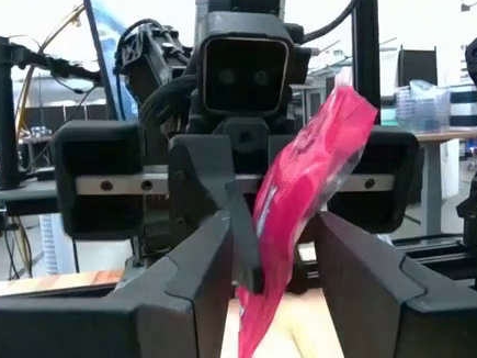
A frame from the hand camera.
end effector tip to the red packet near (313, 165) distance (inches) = 1.0
